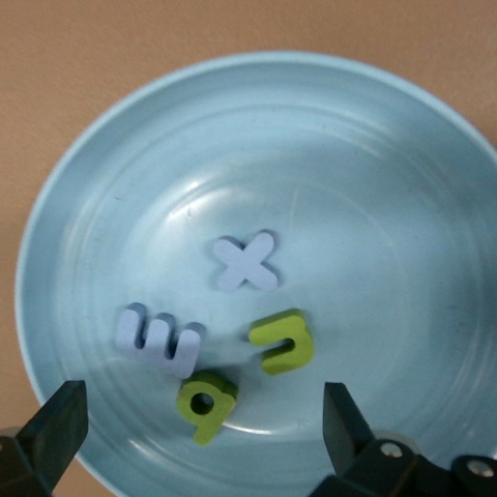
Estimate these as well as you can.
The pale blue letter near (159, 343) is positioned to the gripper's left.
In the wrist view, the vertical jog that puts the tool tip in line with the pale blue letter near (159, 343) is 2.3cm up.
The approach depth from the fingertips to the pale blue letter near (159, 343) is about 1.0cm.
